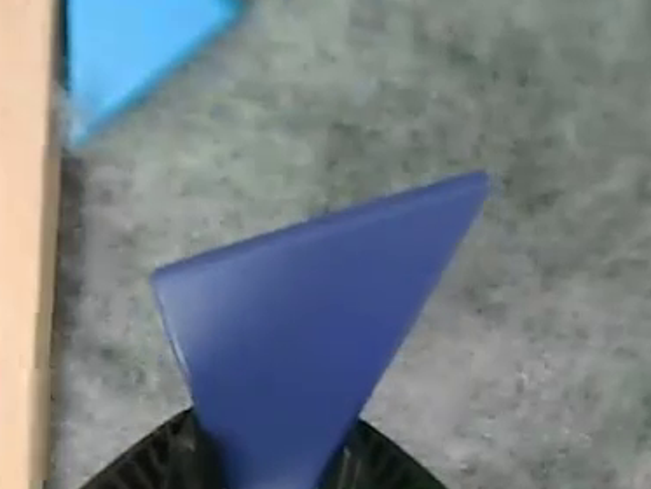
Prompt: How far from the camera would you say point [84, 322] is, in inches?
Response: The distance between the lens and point [84, 322] is 5.8 in.

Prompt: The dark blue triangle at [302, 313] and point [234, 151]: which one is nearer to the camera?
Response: The nearer to the camera, of the dark blue triangle at [302, 313] and point [234, 151], is the dark blue triangle at [302, 313].

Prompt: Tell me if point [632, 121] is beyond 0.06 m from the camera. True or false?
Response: true

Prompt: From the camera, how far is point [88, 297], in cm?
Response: The estimated depth of point [88, 297] from the camera is 14.5 cm.

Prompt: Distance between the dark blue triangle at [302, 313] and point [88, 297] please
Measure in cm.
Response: Measured point to point, the dark blue triangle at [302, 313] and point [88, 297] are 5.9 cm apart.

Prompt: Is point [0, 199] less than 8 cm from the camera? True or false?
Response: false

